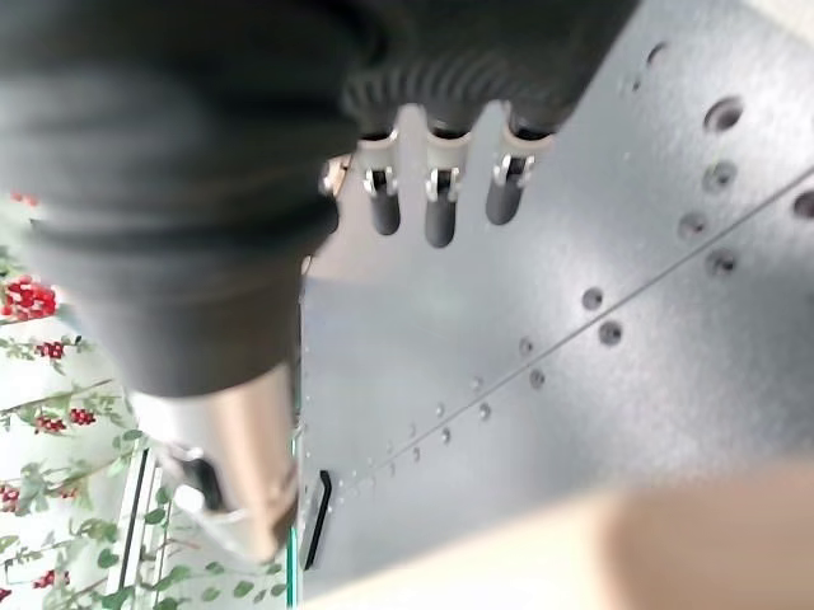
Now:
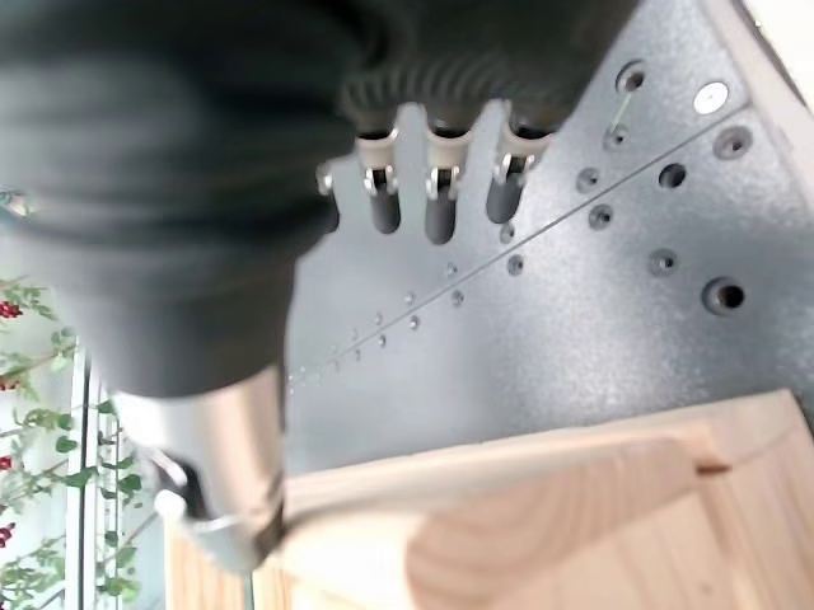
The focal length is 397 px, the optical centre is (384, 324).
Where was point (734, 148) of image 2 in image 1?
out of view
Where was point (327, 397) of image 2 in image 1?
[381, 507]
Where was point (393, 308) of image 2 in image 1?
[458, 397]
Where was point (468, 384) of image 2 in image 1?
[562, 488]
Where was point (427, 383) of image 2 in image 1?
[506, 487]
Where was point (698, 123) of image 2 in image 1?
out of view
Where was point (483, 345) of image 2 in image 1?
[578, 434]
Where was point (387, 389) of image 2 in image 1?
[453, 496]
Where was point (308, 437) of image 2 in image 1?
[358, 559]
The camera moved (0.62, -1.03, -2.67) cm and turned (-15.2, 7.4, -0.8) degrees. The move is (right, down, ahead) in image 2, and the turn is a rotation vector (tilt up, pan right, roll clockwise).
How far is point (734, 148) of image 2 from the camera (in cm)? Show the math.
Match in image 1: out of view, so can't triangulate
Estimated depth ~ 12.9 cm
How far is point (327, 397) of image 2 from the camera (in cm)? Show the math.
Match in image 1: (381, 507)
Lens distortion: small
With the camera's turn undone = (381, 507) rotated by (15.2, -7.4, 0.8) degrees = (330, 391)
Shift in y = 391 - 397 = -6 px, too small to triangulate
Estimated depth ~ 37.9 cm
